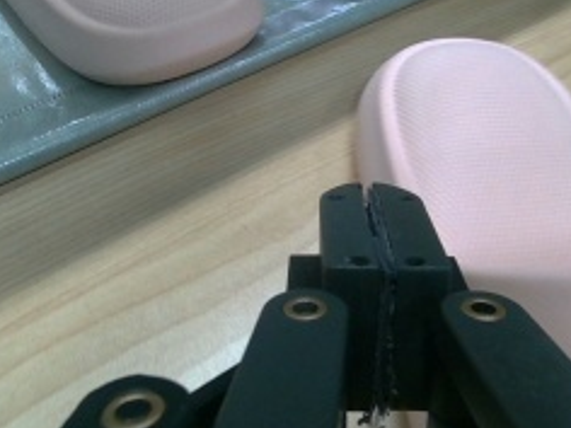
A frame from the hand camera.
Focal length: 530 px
Work out how far the spot at column 419, row 78 is from the camera's viewpoint. Roughly is fine.
19 cm.
I need to know if the spot at column 417, row 158 is closer than 30 cm to the camera. True or false?
True.
Depth to the spot at column 487, row 3, please. Roughly is fine.
27 cm.
Out of the spot at column 136, row 148 and the spot at column 78, row 397, which is closer in?
The spot at column 78, row 397.
Is the gap between the camera and the spot at column 231, row 216 smaller than 50 cm? True or false?
True.
